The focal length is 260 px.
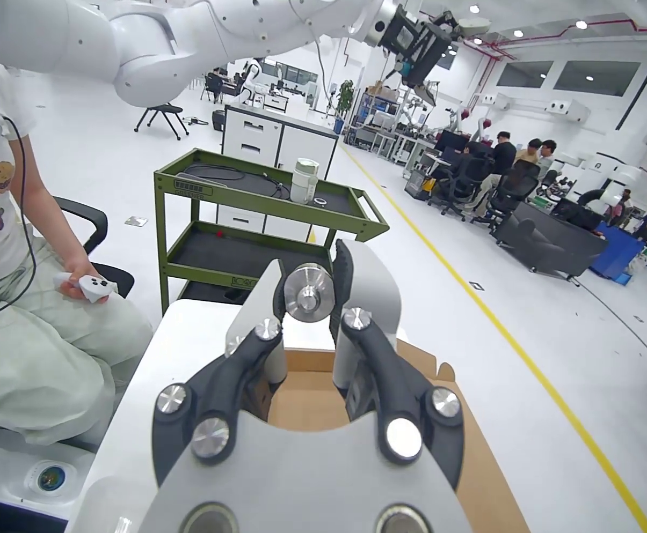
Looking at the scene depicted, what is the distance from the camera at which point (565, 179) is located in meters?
2.985

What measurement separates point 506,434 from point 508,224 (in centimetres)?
301.1

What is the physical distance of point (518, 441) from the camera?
1.146m

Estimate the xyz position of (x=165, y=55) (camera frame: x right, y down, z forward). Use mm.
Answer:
(-226, -301, 339)

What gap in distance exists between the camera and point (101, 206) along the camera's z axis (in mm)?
1724

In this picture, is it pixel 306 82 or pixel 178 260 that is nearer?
pixel 178 260

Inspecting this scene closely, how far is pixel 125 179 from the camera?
2.113 m

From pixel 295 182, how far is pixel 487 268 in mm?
2549

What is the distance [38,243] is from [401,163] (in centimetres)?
633.3

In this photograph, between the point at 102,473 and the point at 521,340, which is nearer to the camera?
the point at 102,473

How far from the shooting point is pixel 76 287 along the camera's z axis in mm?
539

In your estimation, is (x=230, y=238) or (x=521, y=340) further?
(x=521, y=340)

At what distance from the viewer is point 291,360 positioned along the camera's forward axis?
50.5 centimetres

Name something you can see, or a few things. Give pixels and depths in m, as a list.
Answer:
- box [306,387]: 0.506 m

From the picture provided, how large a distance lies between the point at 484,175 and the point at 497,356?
3.138m

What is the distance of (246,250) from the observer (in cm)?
113.4

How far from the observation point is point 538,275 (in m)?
2.948

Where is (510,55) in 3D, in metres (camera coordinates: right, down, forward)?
(4.599, -5.174, 5.799)
